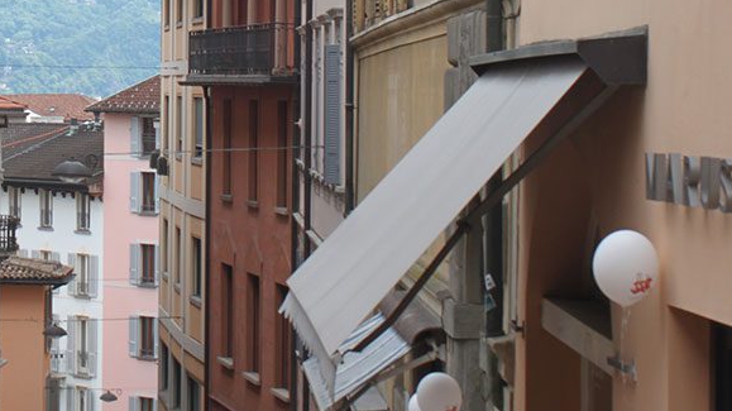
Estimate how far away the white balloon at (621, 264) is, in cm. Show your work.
Edge pixels: (625, 229), (625, 308)
Real span ≈ 29.1 cm
Apparent span = 308 - 229 = 79 px
Focal length ≈ 2220 px
Distance from the camera = focal length × real span / apparent span = 2220 × 29.1 / 79 = 817.7 cm
